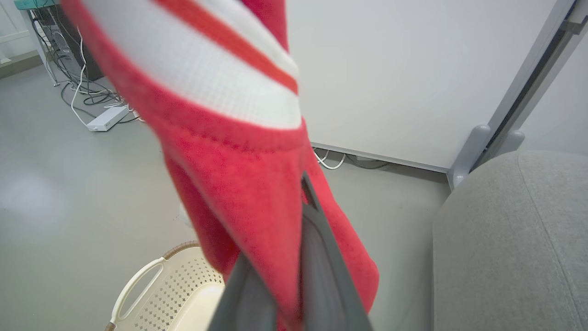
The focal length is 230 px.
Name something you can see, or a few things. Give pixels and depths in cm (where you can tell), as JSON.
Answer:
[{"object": "cream perforated basket", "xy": [151, 290], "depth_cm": 39.0}, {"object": "power strip", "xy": [106, 120], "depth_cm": 103.6}, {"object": "red fabric", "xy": [248, 184]}]

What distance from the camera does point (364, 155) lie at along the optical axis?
75.0 centimetres

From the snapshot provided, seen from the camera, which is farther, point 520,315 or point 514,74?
point 514,74

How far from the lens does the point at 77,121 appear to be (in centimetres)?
107.9

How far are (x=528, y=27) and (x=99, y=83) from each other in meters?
1.995

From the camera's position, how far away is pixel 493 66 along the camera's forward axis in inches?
18.77

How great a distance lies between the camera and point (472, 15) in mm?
437

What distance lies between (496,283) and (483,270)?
0.029 m

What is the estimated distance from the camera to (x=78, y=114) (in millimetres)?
1128

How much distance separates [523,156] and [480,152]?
13.07 inches

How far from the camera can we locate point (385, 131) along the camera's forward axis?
2.202 feet

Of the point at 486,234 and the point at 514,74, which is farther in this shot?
the point at 514,74

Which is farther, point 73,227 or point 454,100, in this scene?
point 73,227

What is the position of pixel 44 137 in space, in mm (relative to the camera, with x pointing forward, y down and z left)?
(986, -123, 1158)

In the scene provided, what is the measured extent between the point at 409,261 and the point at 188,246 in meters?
0.507

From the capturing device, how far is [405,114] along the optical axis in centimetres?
61.6

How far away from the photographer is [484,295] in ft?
0.835

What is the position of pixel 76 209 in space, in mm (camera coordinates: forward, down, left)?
(681, 147, 682)
